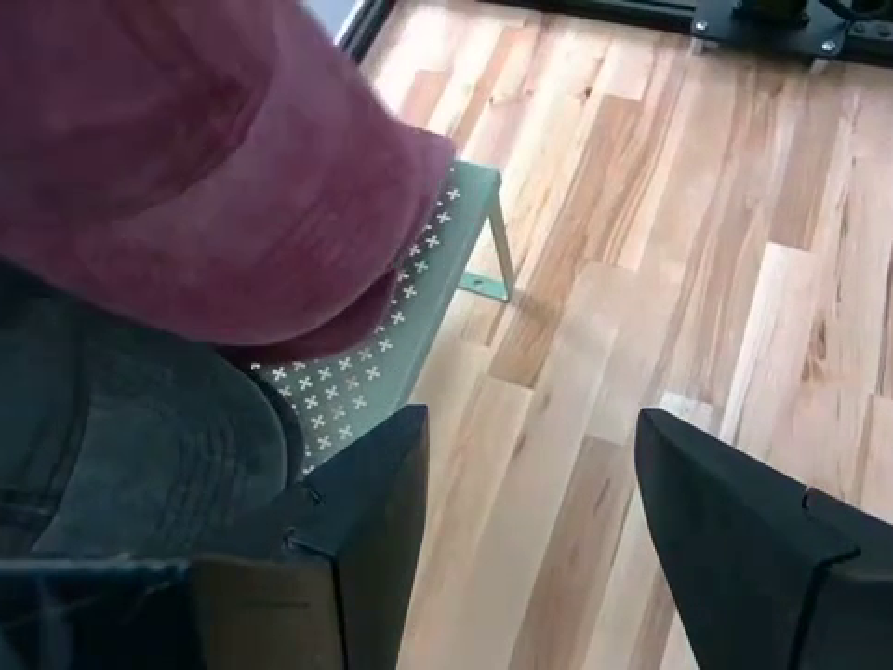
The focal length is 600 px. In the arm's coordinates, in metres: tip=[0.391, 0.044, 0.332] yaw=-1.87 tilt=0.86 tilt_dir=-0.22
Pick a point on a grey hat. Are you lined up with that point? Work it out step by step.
Grey hat: pixel (47, 428)
Where the gripper would land, going straight down: (540, 611)
Error right in the image ≈ -0.169 m
Error up in the image ≈ 0.038 m
Image right, in the arm's axes = (cos(yaw), sin(yaw)) = (cos(-1.87), sin(-1.87)) = (-0.295, -0.956)
Image up, in the arm's axes = (-sin(yaw), cos(yaw)) = (0.956, -0.295)
Move = error right × image right + error up × image up = -0.169 × (-0.295, -0.956) + 0.038 × (0.956, -0.295) = (0.086, 0.150) m
Goal = tip + move = (0.391, 0.044) + (0.086, 0.150) = (0.477, 0.194) m
Distance to move = √(0.086² + 0.150²) = 0.173 m
Lined up (within 0.02 m)? 0.173 ≥ 0.02, so no
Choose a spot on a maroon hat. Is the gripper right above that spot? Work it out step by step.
Maroon hat: pixel (123, 151)
Where the gripper would land, going straight down: (540, 611)
Error right in the image ≈ -0.120 m
Error up in the image ≈ 0.101 m
Image right, in the arm's axes = (cos(yaw), sin(yaw)) = (cos(-1.87), sin(-1.87)) = (-0.295, -0.956)
Image up, in the arm's axes = (-sin(yaw), cos(yaw)) = (0.956, -0.295)
Move = error right × image right + error up × image up = -0.120 × (-0.295, -0.956) + 0.101 × (0.956, -0.295) = (0.132, 0.085) m
Goal = tip + move = (0.391, 0.044) + (0.132, 0.085) = (0.523, 0.129) m
Distance to move = √(0.132² + 0.085²) = 0.157 m
Lined up (within 0.02 m)? 0.157 ≥ 0.02, so no
